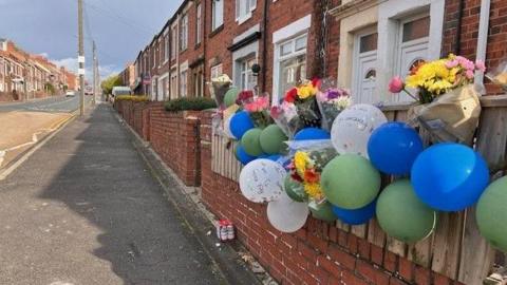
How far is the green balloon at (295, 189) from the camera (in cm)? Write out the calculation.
Edge pixels: (284, 181), (307, 198)
Physical size ≈ 19.1 cm
Size in the image = √((307 - 284)² + (198 - 181)²) = 29 px
Focal length ≈ 440 px
Depth = focal length × physical size / size in the image = 440 × 19.1 / 29 = 289.8 cm
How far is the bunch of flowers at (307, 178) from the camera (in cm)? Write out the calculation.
Edge pixels: (294, 153), (323, 198)
Physical size ≈ 32.3 cm
Size in the image = √((323 - 294)² + (198 - 153)²) = 54 px
Depth = focal length × physical size / size in the image = 440 × 32.3 / 54 = 263.2 cm
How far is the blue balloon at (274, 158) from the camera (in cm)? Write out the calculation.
Edge pixels: (266, 157), (281, 157)
Physical size ≈ 11.9 cm
Size in the image = 281 - 266 = 15 px
Depth = focal length × physical size / size in the image = 440 × 11.9 / 15 = 349.1 cm
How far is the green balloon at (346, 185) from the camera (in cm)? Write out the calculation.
Edge pixels: (320, 181), (380, 181)
Physical size ≈ 31.6 cm
Size in the image = 380 - 320 = 60 px
Depth = focal length × physical size / size in the image = 440 × 31.6 / 60 = 231.7 cm
